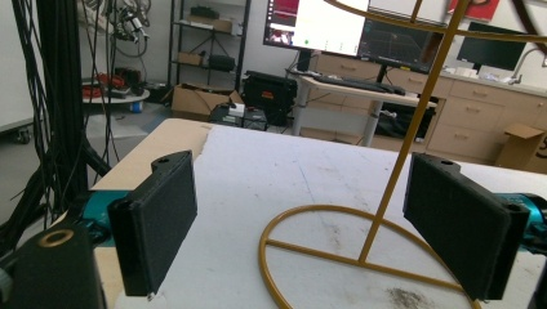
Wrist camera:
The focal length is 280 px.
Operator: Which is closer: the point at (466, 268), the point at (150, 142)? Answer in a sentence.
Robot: The point at (466, 268) is the nearer one.
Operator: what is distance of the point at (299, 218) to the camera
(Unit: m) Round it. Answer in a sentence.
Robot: That's 0.28 meters.
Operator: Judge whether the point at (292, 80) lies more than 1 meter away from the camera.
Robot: Yes.
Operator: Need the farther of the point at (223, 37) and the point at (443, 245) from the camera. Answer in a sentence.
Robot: The point at (223, 37) sits farther back.
